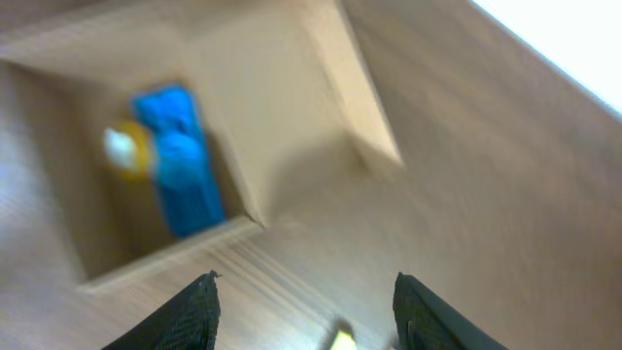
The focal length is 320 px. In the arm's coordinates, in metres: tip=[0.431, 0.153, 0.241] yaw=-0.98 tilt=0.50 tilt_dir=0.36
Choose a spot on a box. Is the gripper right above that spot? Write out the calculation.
Box: at (262, 56)
Where the gripper would land: (280, 218)
Offset right in the picture ≈ -0.020 m
Offset up in the picture ≈ 0.169 m
Picture right, in the arm's axes = (cos(yaw), sin(yaw)) = (cos(-0.98), sin(-0.98)) = (0.557, -0.830)
Picture up, in the arm's axes = (-sin(yaw), cos(yaw)) = (0.830, 0.557)
Move = offset right * picture right + offset up * picture up = -0.020 * (0.557, -0.830) + 0.169 * (0.830, 0.557) = (0.129, 0.111) m
Target = tip + move = (0.431, 0.153) + (0.129, 0.111) = (0.560, 0.264) m
Distance to move = sqrt(0.129^2 + 0.111^2) = 0.170 m
Lined up (within 0.02 m)? 0.170 >= 0.02, so no
